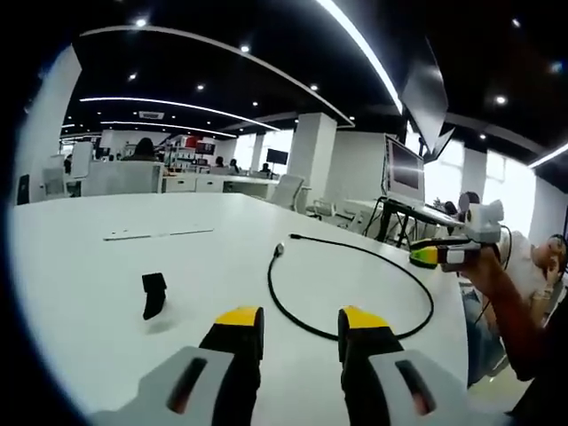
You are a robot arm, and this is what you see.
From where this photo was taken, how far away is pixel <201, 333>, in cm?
15.0cm
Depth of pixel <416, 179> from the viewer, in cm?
69.7cm
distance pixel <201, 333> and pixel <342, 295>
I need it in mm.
209mm
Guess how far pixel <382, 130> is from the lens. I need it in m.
4.278m
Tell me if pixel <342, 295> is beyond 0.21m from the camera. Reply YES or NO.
YES
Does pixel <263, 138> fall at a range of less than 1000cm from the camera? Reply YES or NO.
YES
